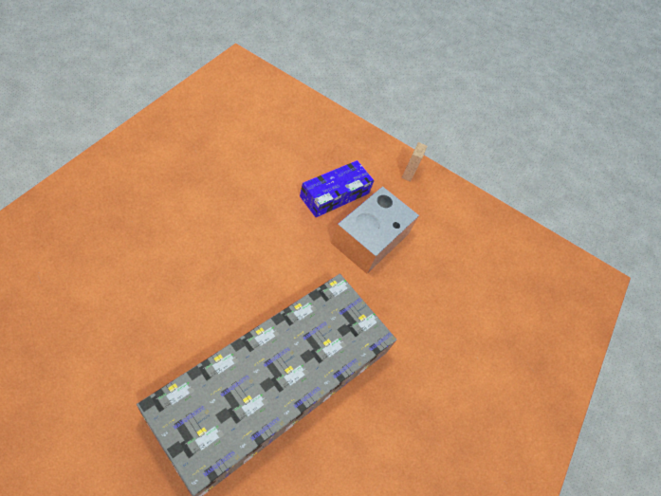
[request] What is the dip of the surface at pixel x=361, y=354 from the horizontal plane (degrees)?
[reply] 0
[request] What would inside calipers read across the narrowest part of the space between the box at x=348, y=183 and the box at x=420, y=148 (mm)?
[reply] 62
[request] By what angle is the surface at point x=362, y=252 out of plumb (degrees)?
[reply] 1
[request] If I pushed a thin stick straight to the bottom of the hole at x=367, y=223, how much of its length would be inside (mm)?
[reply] 3
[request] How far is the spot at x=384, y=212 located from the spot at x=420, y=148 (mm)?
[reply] 127
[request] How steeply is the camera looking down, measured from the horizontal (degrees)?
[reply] 56
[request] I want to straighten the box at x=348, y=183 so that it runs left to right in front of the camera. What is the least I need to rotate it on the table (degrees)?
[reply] 35
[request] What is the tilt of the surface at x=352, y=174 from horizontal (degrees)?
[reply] 0
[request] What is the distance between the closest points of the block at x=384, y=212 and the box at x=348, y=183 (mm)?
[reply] 21
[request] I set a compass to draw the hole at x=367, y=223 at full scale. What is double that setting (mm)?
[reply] 31
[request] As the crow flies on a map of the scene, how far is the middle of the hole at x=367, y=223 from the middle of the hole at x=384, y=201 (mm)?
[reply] 44
